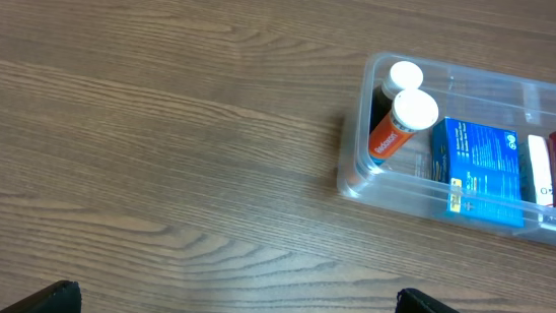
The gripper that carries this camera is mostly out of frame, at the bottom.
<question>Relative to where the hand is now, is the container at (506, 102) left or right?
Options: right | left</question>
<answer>right</answer>
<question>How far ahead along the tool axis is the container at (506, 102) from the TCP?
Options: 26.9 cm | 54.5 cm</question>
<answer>26.9 cm</answer>
